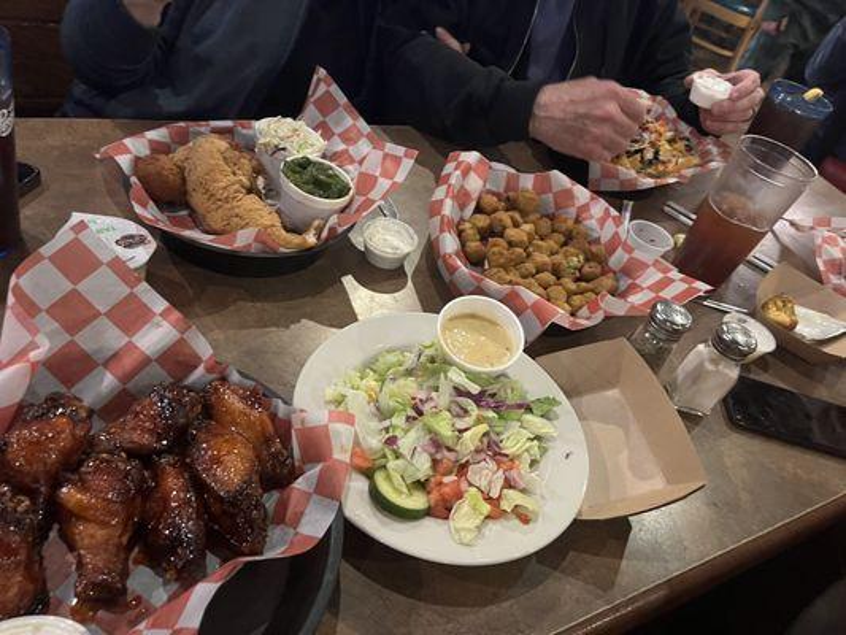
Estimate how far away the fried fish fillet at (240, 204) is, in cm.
59.2
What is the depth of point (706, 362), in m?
0.561
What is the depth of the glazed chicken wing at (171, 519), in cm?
35.5
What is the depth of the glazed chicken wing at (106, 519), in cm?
34.5
